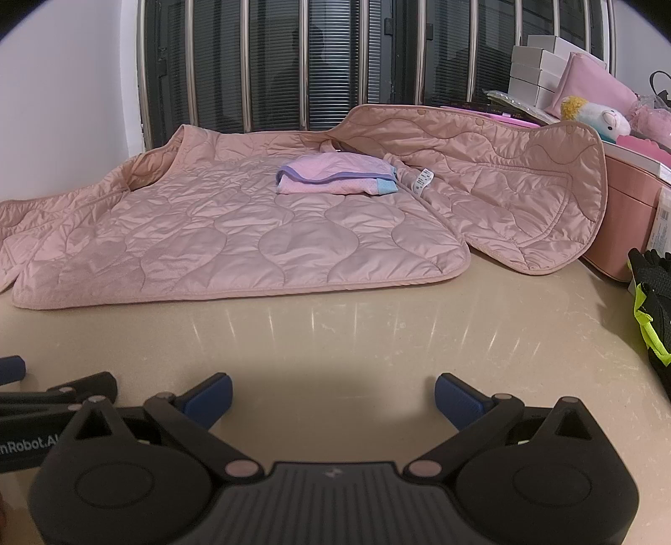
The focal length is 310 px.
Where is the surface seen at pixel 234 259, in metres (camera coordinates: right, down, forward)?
(-0.085, -0.037, 0.251)

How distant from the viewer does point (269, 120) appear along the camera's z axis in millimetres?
654

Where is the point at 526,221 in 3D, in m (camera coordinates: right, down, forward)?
(0.233, -0.101, 0.322)

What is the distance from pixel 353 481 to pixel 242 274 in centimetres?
20.3

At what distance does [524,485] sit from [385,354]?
13.6 cm

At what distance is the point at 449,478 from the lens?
0.054 metres

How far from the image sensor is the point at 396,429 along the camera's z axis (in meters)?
0.141

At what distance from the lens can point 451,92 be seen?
0.601 meters

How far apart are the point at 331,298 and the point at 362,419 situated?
0.097 meters

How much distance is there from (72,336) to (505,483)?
0.909 feet

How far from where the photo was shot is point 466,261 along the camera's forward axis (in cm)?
24.8

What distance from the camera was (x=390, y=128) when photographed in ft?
1.611

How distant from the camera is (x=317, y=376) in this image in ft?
0.548

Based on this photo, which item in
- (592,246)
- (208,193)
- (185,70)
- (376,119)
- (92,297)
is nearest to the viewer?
(92,297)

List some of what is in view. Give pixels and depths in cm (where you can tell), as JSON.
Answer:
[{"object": "plush toy", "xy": [595, 115]}, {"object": "pink quilted jacket", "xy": [235, 226], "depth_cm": 30.6}, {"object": "beige table", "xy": [377, 335], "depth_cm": 19.3}, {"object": "white care label", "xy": [422, 180], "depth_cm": 37.4}, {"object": "pink box", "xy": [629, 218]}]

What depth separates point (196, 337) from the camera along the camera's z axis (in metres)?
0.187

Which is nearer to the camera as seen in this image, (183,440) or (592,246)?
(183,440)

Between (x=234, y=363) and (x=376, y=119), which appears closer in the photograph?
(x=234, y=363)
